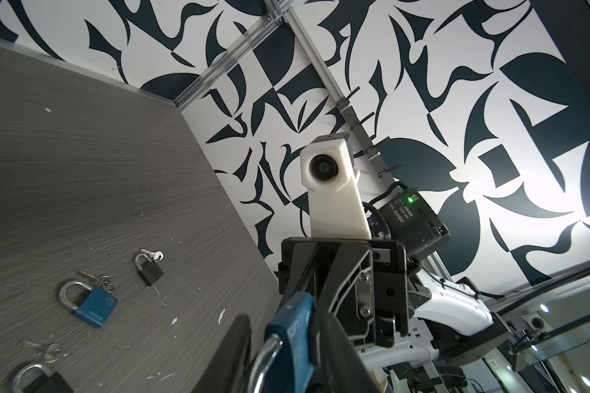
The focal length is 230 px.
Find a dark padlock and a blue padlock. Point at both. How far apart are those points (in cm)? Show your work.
Dark padlock: pixel (150, 271), depth ≈ 38.3 cm
Blue padlock: pixel (97, 306), depth ≈ 29.4 cm
Difference across the image ≈ 2.1 cm
Depth difference = 38.3 − 29.4 = 8.9 cm
Straight-line distance = √(difference across the image² + depth difference²) = √(2.1² + 8.9²) = 9.1 cm
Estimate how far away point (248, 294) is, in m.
0.59
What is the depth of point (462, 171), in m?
0.64
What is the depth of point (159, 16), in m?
0.52
